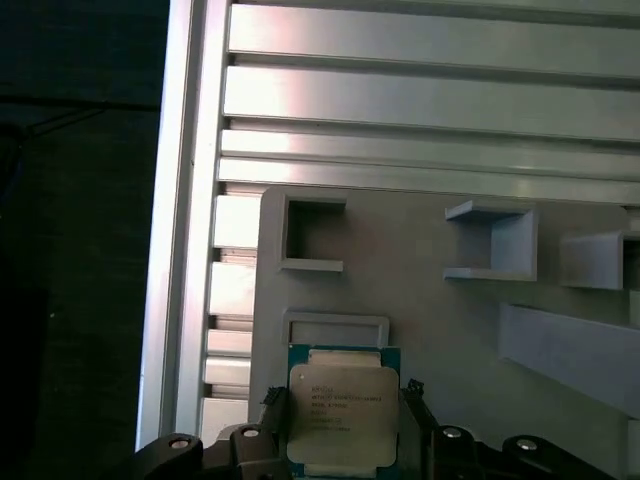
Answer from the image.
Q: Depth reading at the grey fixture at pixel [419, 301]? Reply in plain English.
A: It's about 0.23 metres away.
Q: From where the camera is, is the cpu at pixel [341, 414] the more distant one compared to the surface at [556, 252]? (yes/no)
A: No.
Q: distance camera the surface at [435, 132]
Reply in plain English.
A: It's 0.24 metres away.
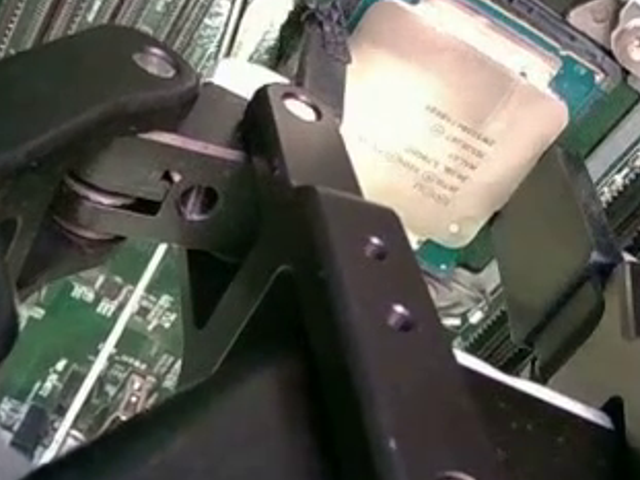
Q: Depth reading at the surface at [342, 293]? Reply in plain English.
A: It's about 0.08 metres away.
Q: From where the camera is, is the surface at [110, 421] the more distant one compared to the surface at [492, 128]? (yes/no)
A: Yes.
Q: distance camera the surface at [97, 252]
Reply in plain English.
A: It's 0.11 metres away.
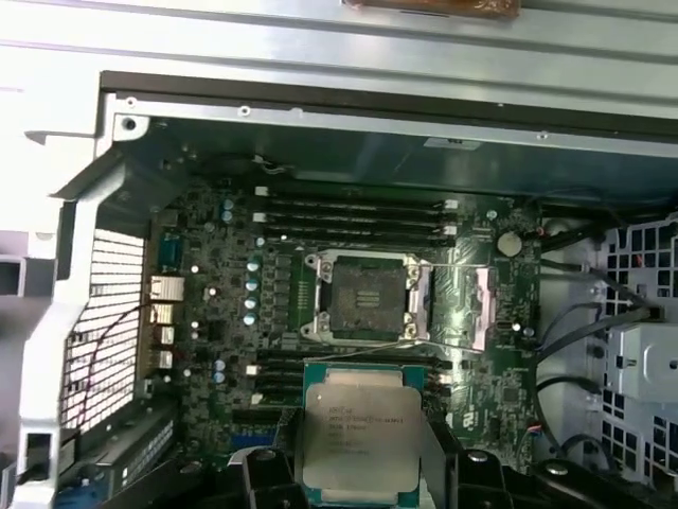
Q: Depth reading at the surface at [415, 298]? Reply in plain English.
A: It's about 0.33 metres away.
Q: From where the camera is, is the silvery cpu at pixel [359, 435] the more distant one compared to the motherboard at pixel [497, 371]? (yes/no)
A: No.
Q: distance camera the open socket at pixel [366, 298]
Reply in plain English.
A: It's 0.33 metres away.
